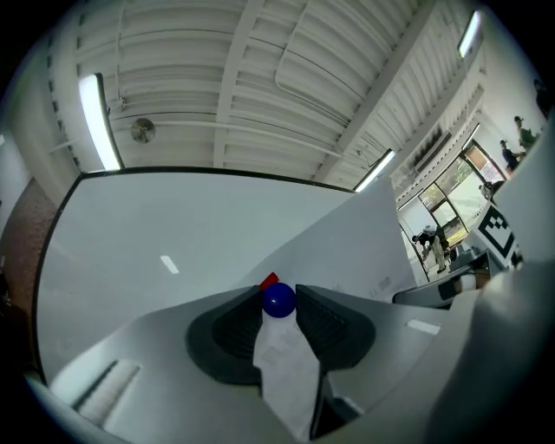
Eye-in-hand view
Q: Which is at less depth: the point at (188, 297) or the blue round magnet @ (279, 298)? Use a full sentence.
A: Between the point at (188, 297) and the blue round magnet @ (279, 298), the lens is nearest to the blue round magnet @ (279, 298).
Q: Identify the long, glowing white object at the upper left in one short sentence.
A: It is a ceiling light fixture.
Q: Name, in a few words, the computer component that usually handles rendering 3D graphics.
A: The graphics card (GPU)
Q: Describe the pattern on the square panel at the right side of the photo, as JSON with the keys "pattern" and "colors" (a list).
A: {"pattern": "blocky fiducial-style marker", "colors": ["black", "white"]}
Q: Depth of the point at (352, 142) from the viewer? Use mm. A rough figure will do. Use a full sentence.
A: The image puts the point at (352, 142) at a depth of 1358 mm.
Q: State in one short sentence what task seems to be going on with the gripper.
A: The gripper seems to be picking up or placing a small round blue object at a white surface.
